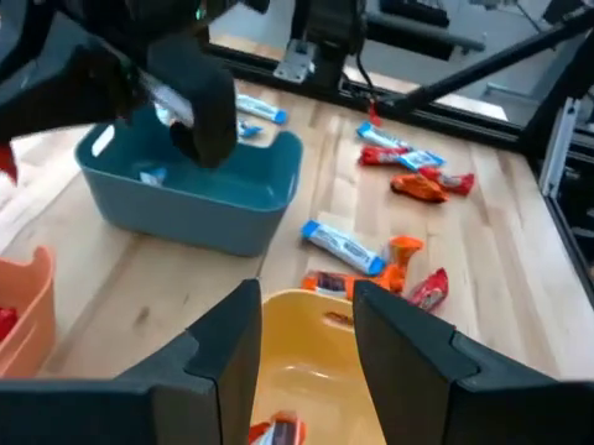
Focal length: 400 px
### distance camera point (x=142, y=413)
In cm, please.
3

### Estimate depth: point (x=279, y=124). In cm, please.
60

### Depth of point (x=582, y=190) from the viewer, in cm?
71

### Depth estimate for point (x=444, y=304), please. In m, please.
0.42

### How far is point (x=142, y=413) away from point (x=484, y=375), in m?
0.05

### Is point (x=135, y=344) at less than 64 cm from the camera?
yes

